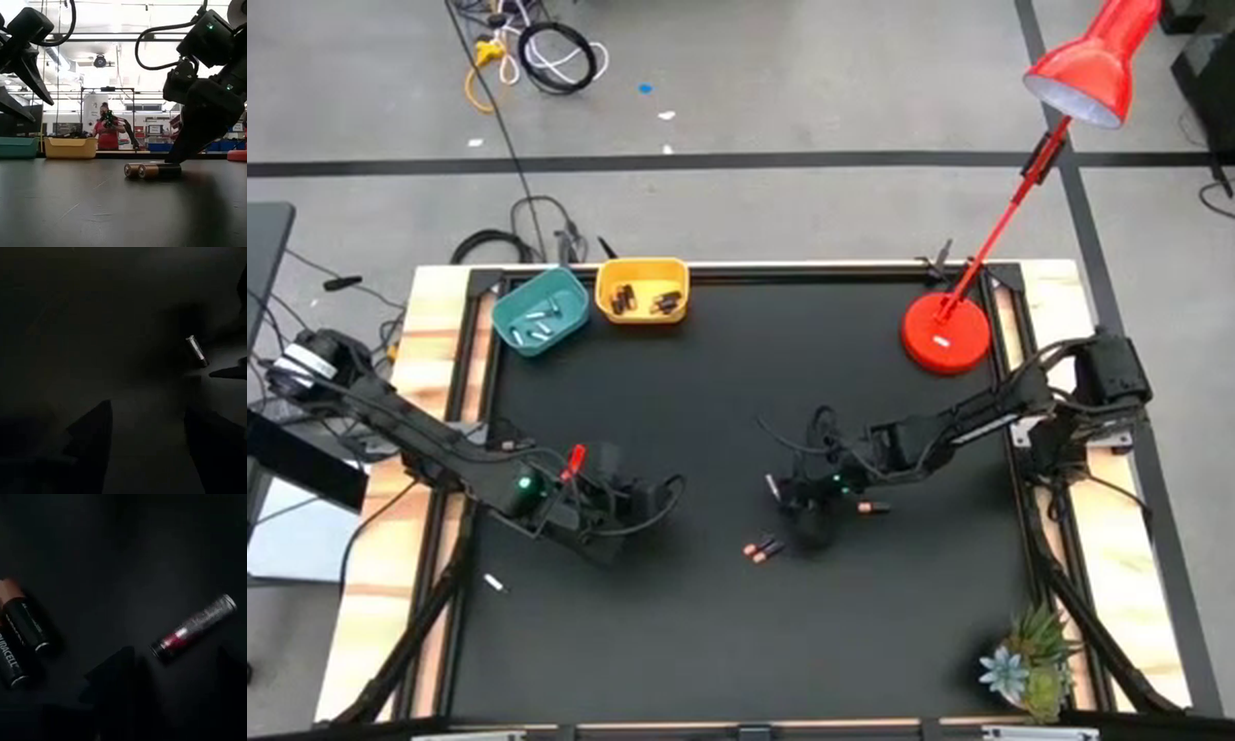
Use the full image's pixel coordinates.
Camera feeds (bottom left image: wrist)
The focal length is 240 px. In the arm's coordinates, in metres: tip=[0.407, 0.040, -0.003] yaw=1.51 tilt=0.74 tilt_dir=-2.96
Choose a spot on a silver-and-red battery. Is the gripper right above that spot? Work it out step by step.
Silver-and-red battery: at (195, 627)
Where the gripper would land: (175, 653)
Offset right in the image ≈ 0.009 m
Offset up in the image ≈ 0.012 m
Image right, in the arm's axes = (cos(yaw), sin(yaw)) = (cos(1.51), sin(1.51)) = (0.061, 0.998)
Image up, in the arm's axes = (-sin(yaw), cos(yaw)) = (-0.998, 0.061)
Move = offset right * image right + offset up * image up = 0.009 * (0.061, 0.998) + 0.012 * (-0.998, 0.061) = (-0.011, 0.010) m
Target = tip + move = (0.407, 0.040) + (-0.011, 0.010) = (0.396, 0.050) m
Length of the move = sqrt((-0.011)^2 + 0.010^2) = 0.015 m
Lined up (within 0.02 m)? 0.015 < 0.02, so yes
